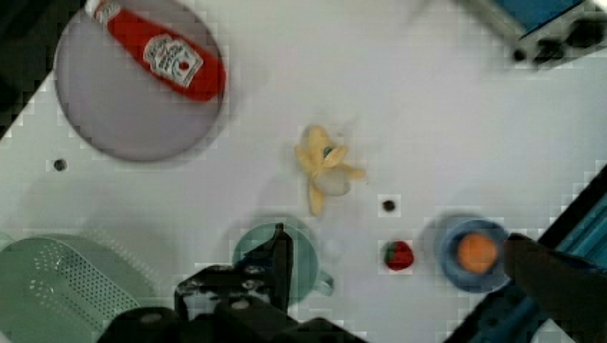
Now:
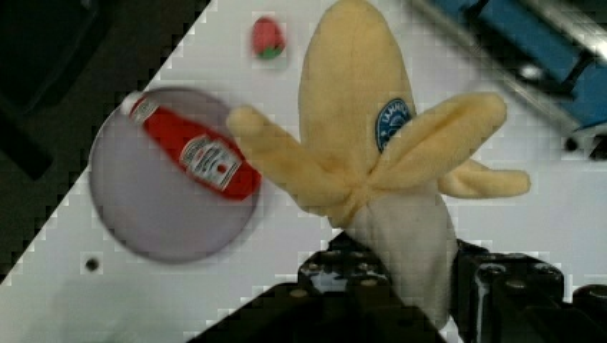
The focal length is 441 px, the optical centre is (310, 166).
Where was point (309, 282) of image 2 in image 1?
on the gripper
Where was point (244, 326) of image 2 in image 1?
on the gripper
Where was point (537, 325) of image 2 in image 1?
on the gripper
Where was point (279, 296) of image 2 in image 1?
on the gripper
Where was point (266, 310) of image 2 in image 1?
on the gripper
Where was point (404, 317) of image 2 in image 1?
on the gripper
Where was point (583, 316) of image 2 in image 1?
on the gripper
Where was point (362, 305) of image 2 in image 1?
on the gripper
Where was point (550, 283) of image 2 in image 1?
on the gripper
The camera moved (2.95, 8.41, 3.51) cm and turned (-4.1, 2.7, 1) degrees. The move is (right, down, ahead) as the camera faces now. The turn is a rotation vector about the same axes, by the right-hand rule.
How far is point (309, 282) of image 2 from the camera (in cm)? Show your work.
Same point in image 1: it moves with the camera, so can't triangulate
Depth: about 12.3 cm
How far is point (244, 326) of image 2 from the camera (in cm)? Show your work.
Same point in image 1: it moves with the camera, so can't triangulate
Depth: about 9.2 cm
